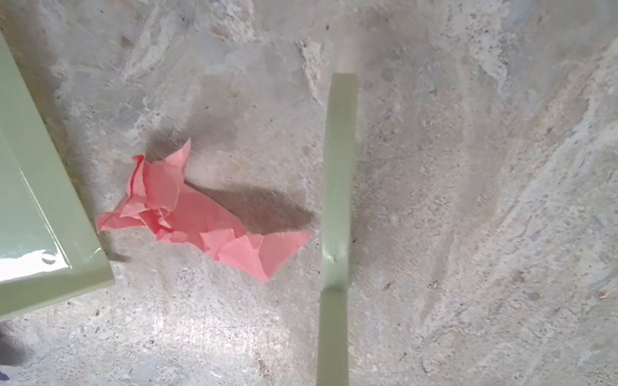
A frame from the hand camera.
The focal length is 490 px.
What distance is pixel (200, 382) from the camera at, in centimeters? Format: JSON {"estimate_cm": 25.2}
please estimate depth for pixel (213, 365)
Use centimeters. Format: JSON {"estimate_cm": 25.0}
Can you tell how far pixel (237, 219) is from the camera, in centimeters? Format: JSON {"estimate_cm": 22.5}
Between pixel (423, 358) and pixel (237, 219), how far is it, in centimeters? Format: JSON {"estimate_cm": 11.9}
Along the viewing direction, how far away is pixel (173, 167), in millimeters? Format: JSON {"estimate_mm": 223}
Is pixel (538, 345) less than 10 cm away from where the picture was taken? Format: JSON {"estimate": false}
